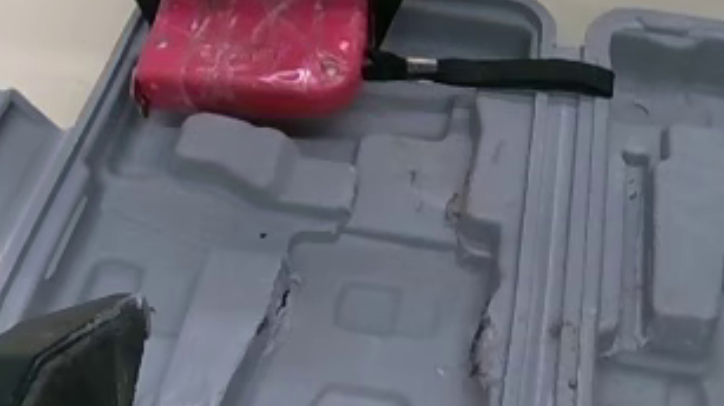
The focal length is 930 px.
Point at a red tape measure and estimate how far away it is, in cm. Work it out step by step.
Position in the image: (251, 20)
Opposite edges: (159, 7), (367, 28)
Apparent size = sqrt((367 - 159)^2 + (28 - 7)^2) = 209 px
Physical size: about 5.7 cm
Distance = focal length * physical size / apparent size = 930 * 5.7 / 209 = 25.4 cm
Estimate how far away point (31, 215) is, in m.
0.224
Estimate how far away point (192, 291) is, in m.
0.222
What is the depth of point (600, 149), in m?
0.239
